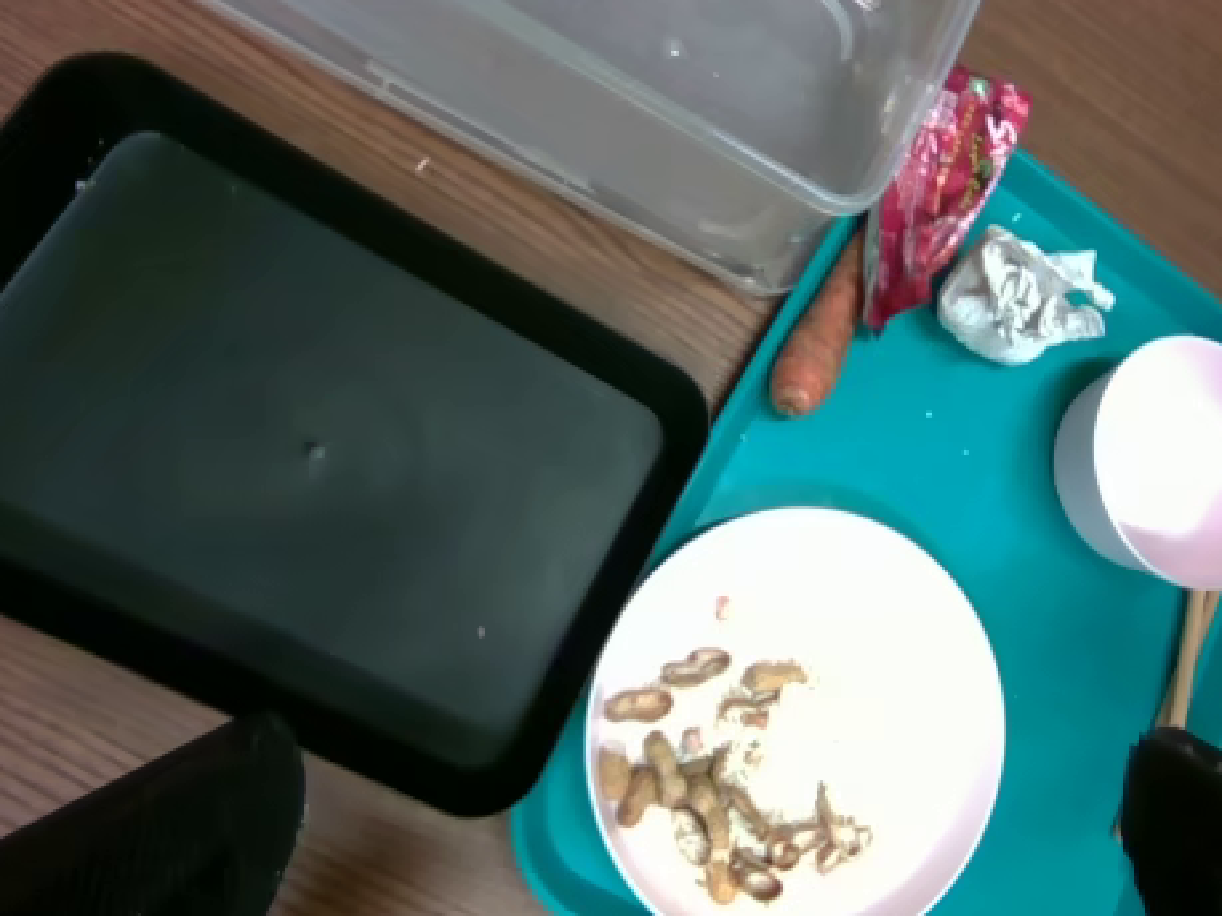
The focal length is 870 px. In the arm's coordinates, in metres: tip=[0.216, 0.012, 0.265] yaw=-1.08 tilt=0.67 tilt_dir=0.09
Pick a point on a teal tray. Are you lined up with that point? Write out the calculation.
Teal tray: at (922, 448)
Where the gripper would land, going straight down: (513, 633)
Gap right in the picture ~ 0.186 m
Gap up in the picture ~ 0.087 m
Picture right, in the arm's axes = (cos(yaw), sin(yaw)) = (cos(-1.08), sin(-1.08)) = (0.471, -0.882)
Picture up, in the arm's axes = (-sin(yaw), cos(yaw)) = (0.882, 0.471)
Move = gap right * picture right + gap up * picture up = 0.186 * (0.471, -0.882) + 0.087 * (0.882, 0.471) = (0.164, -0.123) m
Goal = tip + move = (0.216, 0.012) + (0.164, -0.123) = (0.380, -0.111) m
Length of the move = sqrt(0.164**2 + (-0.123)**2) = 0.205 m
Lined up (within 0.02 m)? 0.205 >= 0.02, so no
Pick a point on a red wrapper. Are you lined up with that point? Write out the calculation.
Red wrapper: at (922, 214)
Where the gripper would land, going straight down: (513, 633)
Gap right in the picture ~ 0.174 m
Gap up in the picture ~ 0.193 m
Picture right, in the arm's axes = (cos(yaw), sin(yaw)) = (cos(-1.08), sin(-1.08)) = (0.471, -0.882)
Picture up, in the arm's axes = (-sin(yaw), cos(yaw)) = (0.882, 0.471)
Move = gap right * picture right + gap up * picture up = 0.174 * (0.471, -0.882) + 0.193 * (0.882, 0.471) = (0.252, -0.063) m
Goal = tip + move = (0.216, 0.012) + (0.252, -0.063) = (0.468, -0.051) m
Length of the move = sqrt(0.252**2 + (-0.063)**2) = 0.260 m
Lined up (within 0.02 m)? 0.260 >= 0.02, so no
